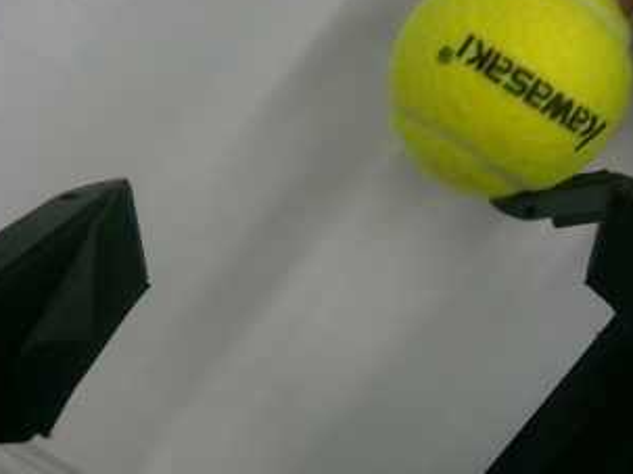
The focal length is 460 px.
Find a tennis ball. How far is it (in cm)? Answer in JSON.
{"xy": [510, 63], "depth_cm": 10.8}
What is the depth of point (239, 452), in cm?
22.0
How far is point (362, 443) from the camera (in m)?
0.23
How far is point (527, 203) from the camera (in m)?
0.14
